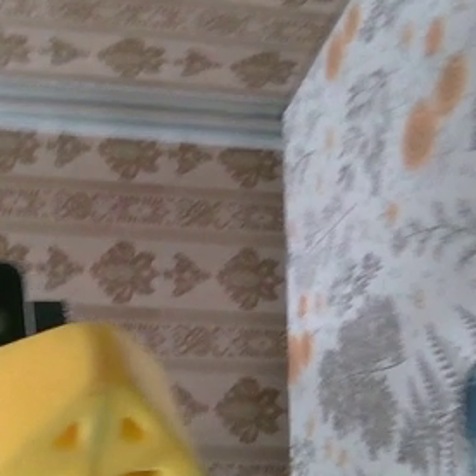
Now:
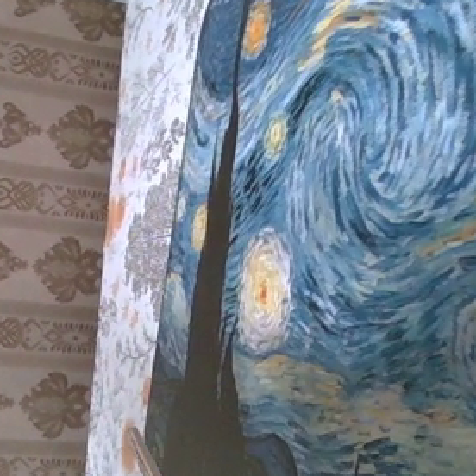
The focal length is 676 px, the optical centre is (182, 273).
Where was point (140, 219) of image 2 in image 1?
[334, 356]
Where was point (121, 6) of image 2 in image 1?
[273, 152]
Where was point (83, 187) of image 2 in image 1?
[255, 326]
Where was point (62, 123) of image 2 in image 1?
[229, 267]
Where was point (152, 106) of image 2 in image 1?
[333, 243]
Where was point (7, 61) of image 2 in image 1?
[173, 216]
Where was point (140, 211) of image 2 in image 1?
[333, 347]
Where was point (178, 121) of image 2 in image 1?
[371, 256]
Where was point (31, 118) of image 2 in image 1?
[200, 265]
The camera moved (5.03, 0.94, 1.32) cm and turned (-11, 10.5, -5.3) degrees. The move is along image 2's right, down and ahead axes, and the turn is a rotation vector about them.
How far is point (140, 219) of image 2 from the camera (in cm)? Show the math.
Match in image 1: (334, 356)
Lens distortion: small
Corrected for the turn = (334, 356) rotated by (11, -10.5, 5.3) degrees = (205, 233)
Parallax in x = 205 − 140 = 65 px
Pixels from centre = 205 − 182 = 23 px
Depth = (focal length × move right − pixels from centre × move ahead) / parallax = (676 × 5.03 − 23 × 1.32) / 65 = (3400.28 − 30.36) / 65 = 3369.92 / 65 = 51.8 cm
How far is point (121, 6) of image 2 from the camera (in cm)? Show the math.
Match in image 1: (273, 152)
Lens distortion: small
Corrected for the turn = (273, 152) rotated by (11, -10.5, 5.3) degrees = (167, 17)
Parallax in x = 167 − 121 = 46 px
Pixels from centre = 167 − 182 = -15 px
Depth = (focal length × move right − pixels from centre × move ahead) / parallax = (676 × 5.03 − (-15) × 1.32) / 46 = (3400.28 − (-19.8)) / 46 = 3420.08 / 46 = 74.3 cm
